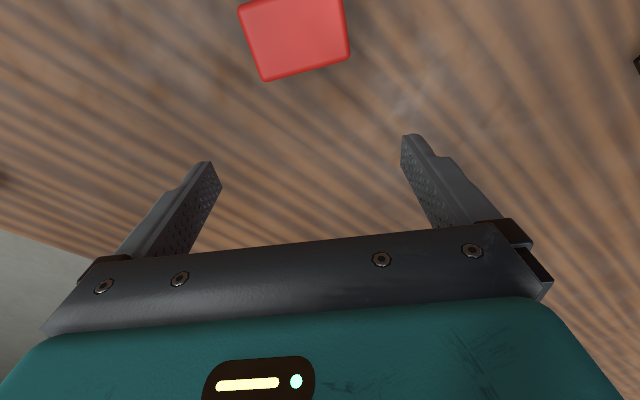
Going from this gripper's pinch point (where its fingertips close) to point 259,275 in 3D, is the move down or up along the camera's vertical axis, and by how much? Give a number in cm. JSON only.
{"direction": "down", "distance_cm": 4.0}

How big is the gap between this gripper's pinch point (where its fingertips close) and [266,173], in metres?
0.102

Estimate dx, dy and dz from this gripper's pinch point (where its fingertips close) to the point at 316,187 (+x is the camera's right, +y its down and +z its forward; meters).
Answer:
(0.005, 0.010, 0.102)

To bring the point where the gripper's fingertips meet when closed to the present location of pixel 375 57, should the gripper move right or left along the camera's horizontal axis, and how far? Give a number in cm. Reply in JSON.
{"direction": "right", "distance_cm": 4.8}

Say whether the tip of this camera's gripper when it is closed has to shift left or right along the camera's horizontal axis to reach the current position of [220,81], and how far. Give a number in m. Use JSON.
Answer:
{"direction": "left", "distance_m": 0.068}

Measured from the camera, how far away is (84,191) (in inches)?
10.02

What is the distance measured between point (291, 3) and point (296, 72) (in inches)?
1.37

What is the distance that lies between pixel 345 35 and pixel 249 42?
0.057 metres

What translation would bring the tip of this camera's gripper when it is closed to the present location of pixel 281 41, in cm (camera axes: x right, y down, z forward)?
(-1.5, -7.2, -0.1)

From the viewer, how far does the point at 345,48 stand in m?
0.152

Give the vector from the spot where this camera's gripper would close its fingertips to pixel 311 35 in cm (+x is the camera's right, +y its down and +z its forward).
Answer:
(0.3, -7.4, -0.3)

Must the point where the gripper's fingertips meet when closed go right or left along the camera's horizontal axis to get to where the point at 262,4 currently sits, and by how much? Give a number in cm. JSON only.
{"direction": "left", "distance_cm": 2.4}

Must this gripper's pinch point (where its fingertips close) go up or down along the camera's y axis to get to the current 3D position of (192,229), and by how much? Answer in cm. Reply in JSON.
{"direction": "down", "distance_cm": 3.6}

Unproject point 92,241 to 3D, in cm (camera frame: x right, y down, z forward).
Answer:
(-26.9, 4.9, 29.9)

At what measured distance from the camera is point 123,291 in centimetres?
6.3

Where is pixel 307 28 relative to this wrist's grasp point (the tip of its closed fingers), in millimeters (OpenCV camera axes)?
(1, -77, -5)

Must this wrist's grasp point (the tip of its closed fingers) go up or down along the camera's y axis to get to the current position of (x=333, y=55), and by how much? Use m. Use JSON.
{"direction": "up", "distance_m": 0.066}

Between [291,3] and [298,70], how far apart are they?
0.033 m

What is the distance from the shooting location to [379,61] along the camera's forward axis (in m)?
0.185

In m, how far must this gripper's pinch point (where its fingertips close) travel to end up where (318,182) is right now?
0.099
